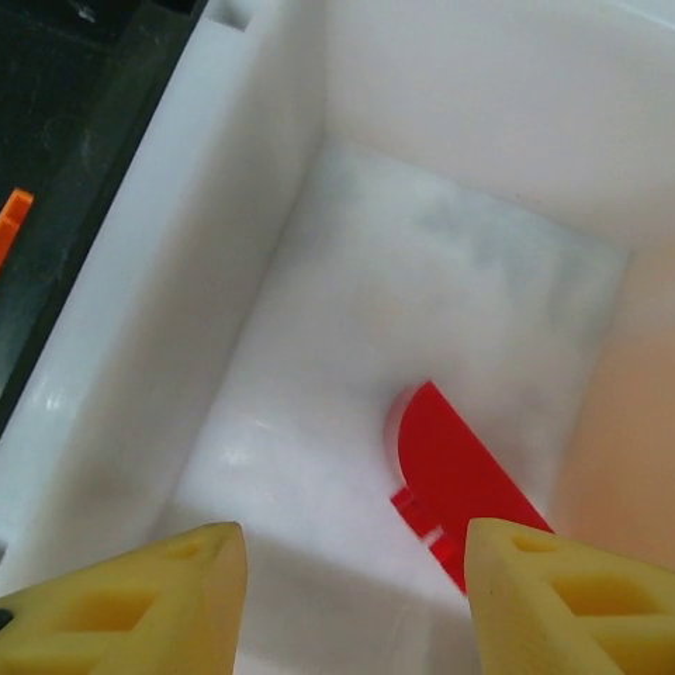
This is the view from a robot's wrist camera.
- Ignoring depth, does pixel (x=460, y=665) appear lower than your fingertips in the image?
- Yep
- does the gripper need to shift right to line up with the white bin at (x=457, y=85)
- Yep
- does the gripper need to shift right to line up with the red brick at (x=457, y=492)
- Yep
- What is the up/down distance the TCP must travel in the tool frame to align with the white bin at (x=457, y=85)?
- Up: 71 mm
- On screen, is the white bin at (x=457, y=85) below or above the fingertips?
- Above
